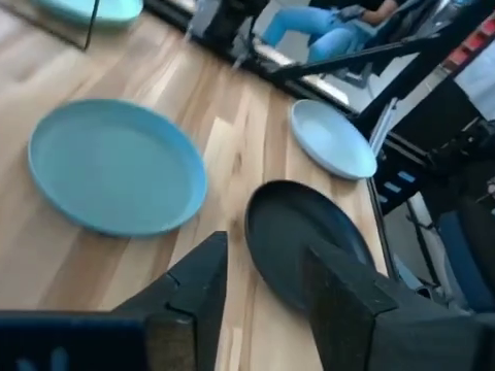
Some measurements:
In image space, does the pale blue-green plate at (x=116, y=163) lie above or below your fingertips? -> above
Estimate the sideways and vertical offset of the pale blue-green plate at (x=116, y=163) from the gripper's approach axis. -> left 14.6 cm, down 4.5 cm
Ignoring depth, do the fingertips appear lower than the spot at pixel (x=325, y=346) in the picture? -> no
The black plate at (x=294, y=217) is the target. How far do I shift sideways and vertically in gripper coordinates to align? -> right 6.8 cm, down 14.0 cm
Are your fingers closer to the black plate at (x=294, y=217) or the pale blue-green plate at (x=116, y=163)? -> the pale blue-green plate
